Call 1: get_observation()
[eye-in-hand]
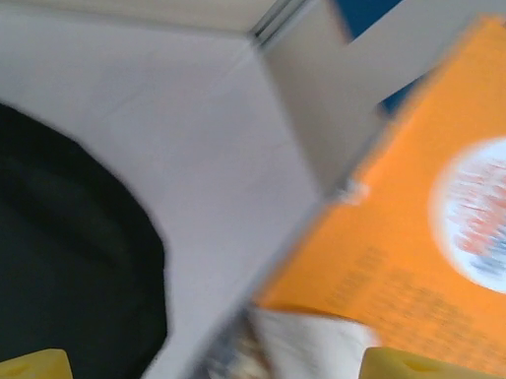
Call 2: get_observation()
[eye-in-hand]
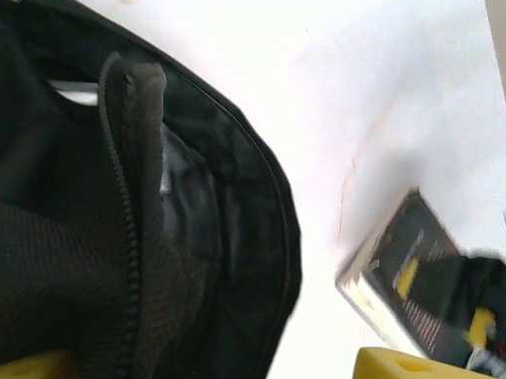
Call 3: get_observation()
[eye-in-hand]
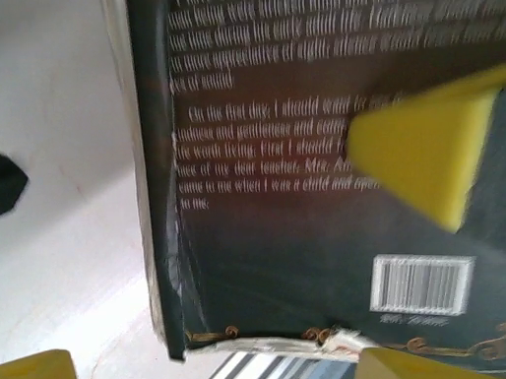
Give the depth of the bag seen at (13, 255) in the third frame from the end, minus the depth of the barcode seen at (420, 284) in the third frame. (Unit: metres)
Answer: 0.151
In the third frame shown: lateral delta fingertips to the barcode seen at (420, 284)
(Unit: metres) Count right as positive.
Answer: 0.073
